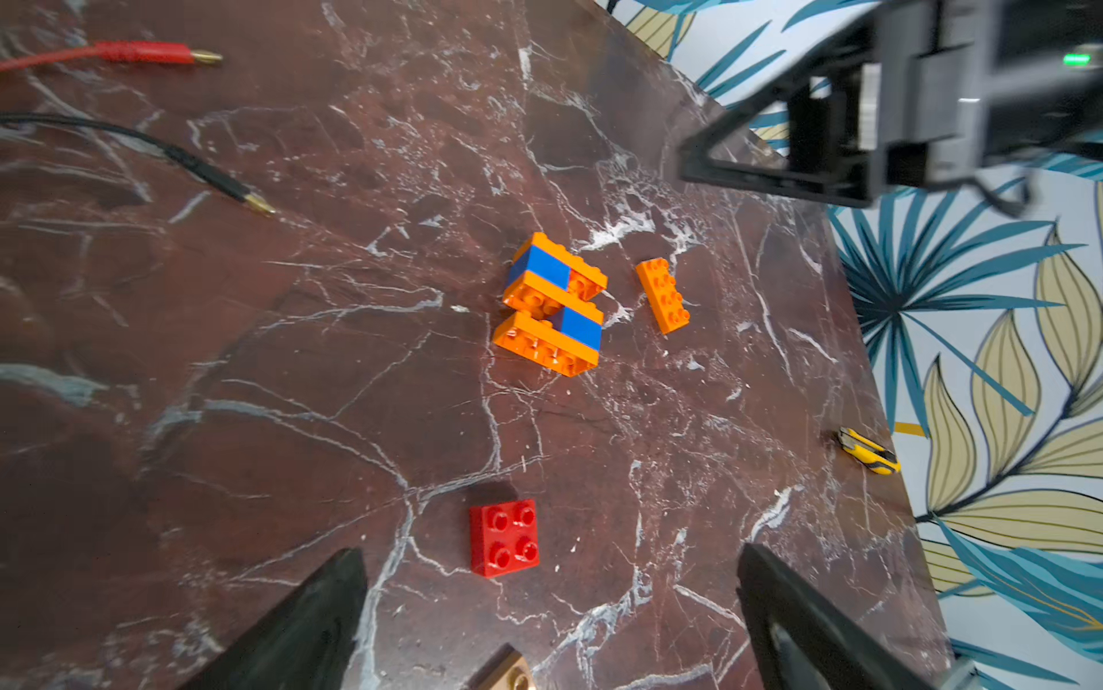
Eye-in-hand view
[request] What would you say the width of the red brick at pixel (505, 539) is?
[reply] The true width of the red brick at pixel (505, 539) is 3.6 cm.
[request] Give me the range from the camera to the red brick at pixel (505, 539).
[reply] Seen from the camera, the red brick at pixel (505, 539) lies at a depth of 20.2 cm.
